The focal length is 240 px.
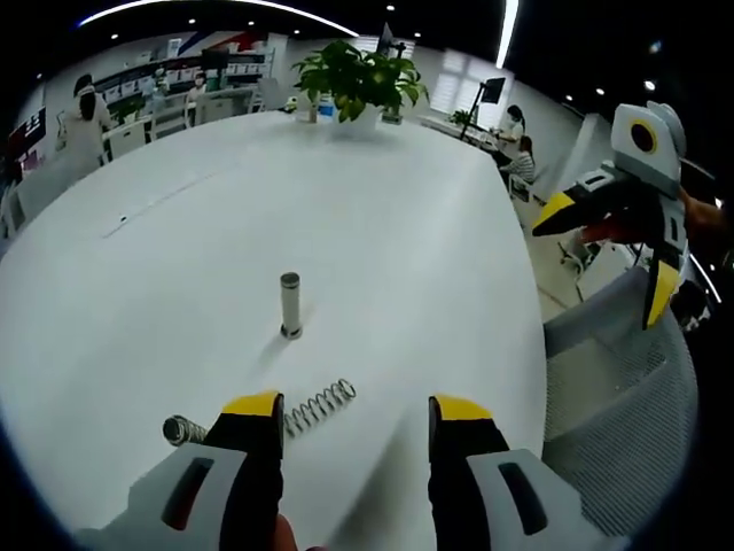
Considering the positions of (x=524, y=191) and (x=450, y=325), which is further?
(x=524, y=191)

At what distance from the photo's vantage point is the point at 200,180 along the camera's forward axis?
0.324 meters

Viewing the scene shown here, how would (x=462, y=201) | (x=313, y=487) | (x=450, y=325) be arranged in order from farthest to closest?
(x=462, y=201)
(x=450, y=325)
(x=313, y=487)

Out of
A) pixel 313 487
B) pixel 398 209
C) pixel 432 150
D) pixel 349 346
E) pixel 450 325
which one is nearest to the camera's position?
pixel 313 487

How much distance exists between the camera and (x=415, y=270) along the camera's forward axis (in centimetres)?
26.0

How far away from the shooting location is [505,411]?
160mm

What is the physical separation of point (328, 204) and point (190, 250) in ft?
0.628

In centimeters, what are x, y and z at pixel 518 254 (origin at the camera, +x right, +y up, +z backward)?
(27.5, 5.6, -35.6)

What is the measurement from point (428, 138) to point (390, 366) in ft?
3.998

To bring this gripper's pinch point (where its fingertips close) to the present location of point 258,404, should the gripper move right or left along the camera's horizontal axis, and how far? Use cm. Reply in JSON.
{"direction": "left", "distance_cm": 4.8}

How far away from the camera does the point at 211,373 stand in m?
0.139

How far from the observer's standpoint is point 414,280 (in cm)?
24.8

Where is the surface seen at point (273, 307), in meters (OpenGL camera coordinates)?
(-0.073, -0.017, -0.191)

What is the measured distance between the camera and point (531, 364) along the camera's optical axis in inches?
7.86

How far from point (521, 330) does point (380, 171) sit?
398mm

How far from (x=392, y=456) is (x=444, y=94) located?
5.715m

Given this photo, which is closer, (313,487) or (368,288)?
(313,487)

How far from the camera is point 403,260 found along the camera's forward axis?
0.880 ft

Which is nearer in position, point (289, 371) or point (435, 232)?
point (289, 371)

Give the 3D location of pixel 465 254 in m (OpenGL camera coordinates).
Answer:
(0.142, 0.044, -0.308)

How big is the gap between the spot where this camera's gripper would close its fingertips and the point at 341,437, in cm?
4.4

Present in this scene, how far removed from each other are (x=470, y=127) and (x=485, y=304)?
129.47 inches

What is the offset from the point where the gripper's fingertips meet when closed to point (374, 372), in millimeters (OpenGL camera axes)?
(6, -4, -54)

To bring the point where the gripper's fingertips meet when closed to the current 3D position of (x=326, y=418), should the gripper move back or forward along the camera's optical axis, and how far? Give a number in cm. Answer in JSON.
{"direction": "forward", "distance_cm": 2.4}

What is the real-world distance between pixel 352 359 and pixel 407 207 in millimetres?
277

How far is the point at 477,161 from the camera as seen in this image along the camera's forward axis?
93.6cm

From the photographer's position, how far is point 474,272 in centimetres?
28.4
